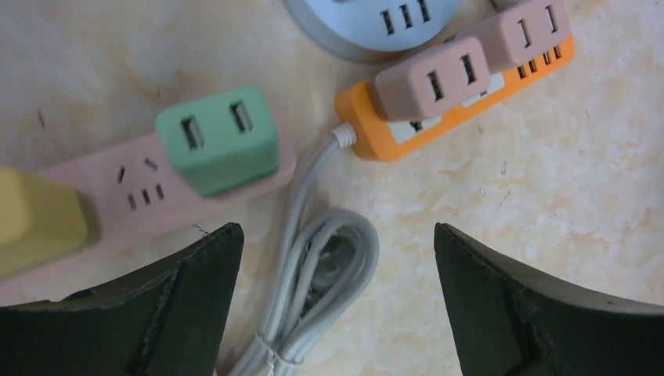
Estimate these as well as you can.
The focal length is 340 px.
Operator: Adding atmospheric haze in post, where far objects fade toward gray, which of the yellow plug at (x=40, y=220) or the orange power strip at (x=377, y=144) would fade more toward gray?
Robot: The orange power strip.
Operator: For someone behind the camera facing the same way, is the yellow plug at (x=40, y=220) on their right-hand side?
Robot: No.
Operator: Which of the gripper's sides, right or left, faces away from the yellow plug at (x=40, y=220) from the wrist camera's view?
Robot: Right.
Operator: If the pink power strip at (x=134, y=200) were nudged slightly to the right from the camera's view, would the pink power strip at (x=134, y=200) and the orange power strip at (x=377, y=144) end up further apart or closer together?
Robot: Closer together.
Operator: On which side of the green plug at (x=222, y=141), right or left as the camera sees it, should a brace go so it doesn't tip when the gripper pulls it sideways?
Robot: Right.
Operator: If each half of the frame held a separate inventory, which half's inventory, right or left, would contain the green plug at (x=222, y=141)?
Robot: Left.
